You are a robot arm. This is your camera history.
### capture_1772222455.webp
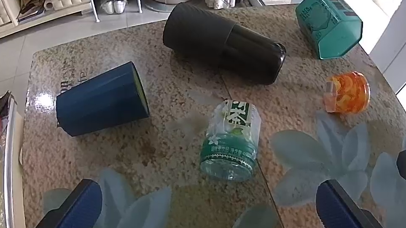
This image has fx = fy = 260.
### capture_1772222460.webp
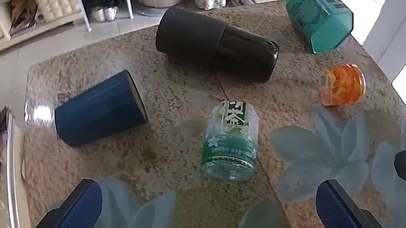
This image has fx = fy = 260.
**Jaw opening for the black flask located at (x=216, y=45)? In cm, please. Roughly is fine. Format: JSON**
{"answer_cm": 7}

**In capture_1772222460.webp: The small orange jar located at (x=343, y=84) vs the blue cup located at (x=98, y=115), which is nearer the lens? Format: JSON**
{"answer": "blue cup"}

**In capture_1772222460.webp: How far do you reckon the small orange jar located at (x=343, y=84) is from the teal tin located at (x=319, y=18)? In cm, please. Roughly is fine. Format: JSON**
{"answer_cm": 12}

